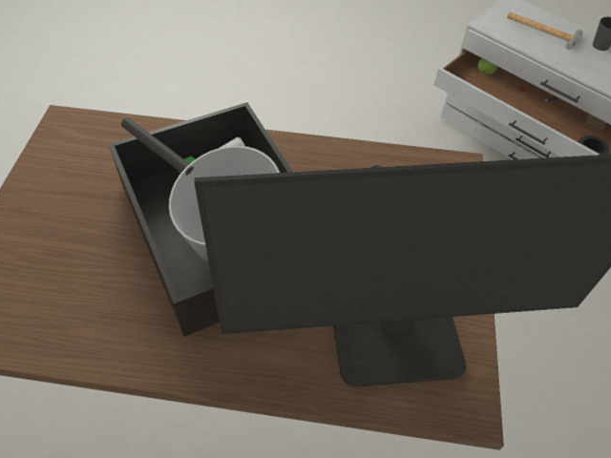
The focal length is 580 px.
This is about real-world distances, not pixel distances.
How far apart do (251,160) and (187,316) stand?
0.300 meters

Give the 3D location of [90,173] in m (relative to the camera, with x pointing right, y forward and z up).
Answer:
(-0.472, 1.255, 0.122)

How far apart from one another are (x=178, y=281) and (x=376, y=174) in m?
0.554

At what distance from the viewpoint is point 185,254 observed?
112.9 cm

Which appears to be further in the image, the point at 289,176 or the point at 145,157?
the point at 145,157

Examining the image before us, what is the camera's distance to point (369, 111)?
8.842 ft

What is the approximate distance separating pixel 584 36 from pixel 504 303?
5.699 ft

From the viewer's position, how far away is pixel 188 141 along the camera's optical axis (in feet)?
4.008

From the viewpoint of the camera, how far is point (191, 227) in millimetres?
1070

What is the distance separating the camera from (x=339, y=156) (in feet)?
4.292

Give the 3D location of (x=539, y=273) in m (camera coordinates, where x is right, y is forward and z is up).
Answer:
(0.361, 0.897, -0.068)

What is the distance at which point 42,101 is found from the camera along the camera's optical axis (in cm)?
266.6

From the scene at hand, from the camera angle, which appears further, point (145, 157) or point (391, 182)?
point (145, 157)

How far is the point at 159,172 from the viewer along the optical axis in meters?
1.249

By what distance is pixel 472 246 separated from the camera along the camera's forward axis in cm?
81.6

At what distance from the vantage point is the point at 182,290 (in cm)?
107.9

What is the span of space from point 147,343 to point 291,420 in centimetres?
92.2

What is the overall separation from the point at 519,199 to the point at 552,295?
29.6 centimetres

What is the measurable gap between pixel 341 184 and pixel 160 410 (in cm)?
139.3

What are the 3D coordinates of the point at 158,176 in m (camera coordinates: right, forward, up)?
(-0.319, 1.249, 0.115)
